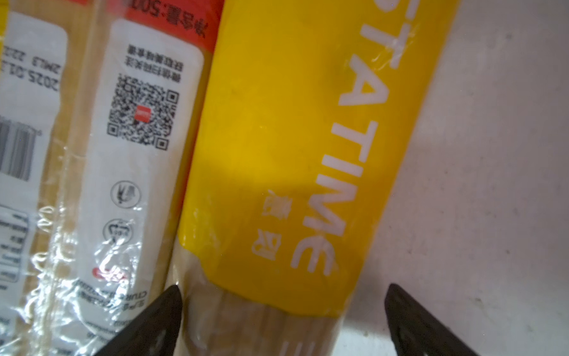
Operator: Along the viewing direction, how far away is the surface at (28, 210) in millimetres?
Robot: 85 millimeters
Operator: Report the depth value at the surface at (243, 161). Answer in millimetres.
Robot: 75 millimeters
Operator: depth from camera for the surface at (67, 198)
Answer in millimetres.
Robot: 84 millimeters
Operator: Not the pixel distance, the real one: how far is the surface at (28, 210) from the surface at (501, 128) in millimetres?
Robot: 195 millimeters
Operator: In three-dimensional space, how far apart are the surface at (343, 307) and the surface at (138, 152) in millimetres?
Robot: 98 millimeters
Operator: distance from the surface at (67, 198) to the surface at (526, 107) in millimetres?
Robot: 187 millimeters
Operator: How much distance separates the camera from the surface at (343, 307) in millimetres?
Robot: 84 millimeters
